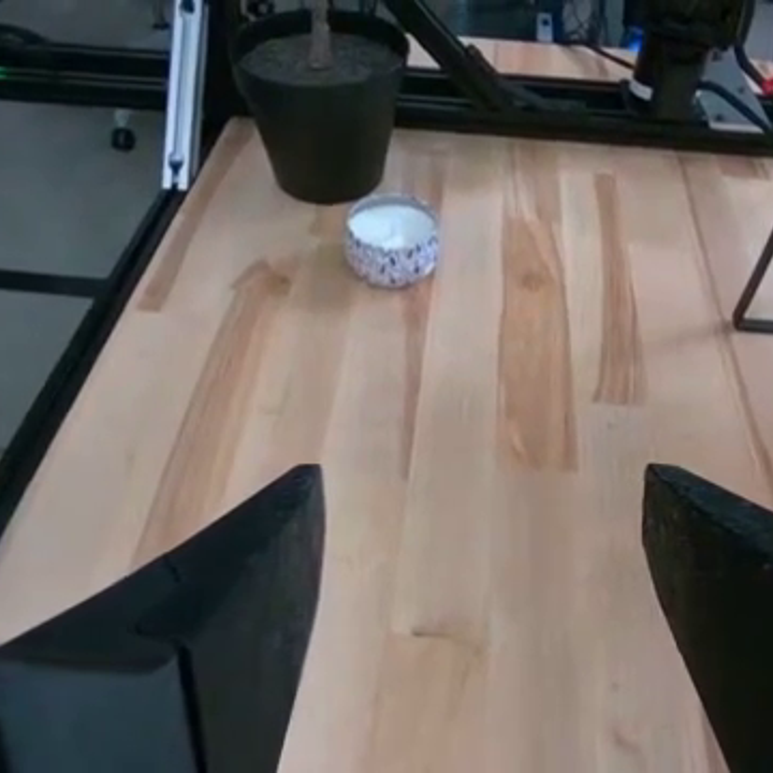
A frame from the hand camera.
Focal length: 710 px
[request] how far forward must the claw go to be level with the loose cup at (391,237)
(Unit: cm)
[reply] 34.2cm ahead.
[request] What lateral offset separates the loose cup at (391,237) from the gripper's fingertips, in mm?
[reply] Roughly 36mm left for the loose cup at (391,237).
